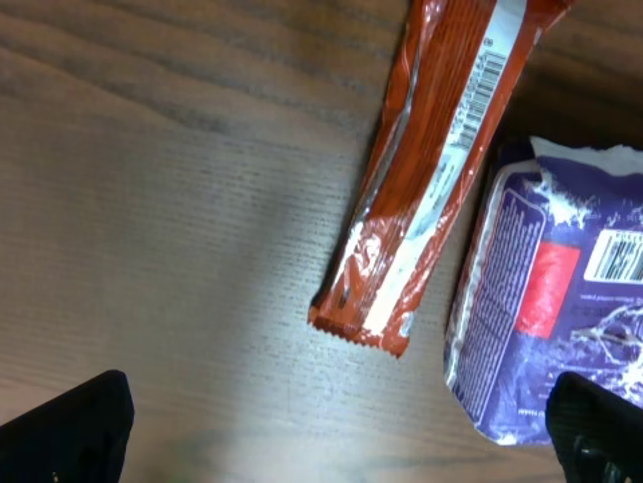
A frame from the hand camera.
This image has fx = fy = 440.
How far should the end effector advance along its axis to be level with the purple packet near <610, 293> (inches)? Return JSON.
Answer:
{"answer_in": 2.1}
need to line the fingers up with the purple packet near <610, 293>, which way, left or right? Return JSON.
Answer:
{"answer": "right"}
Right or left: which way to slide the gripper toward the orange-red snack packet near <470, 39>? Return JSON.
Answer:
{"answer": "right"}
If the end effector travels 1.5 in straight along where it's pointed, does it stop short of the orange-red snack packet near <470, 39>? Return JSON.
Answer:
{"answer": true}
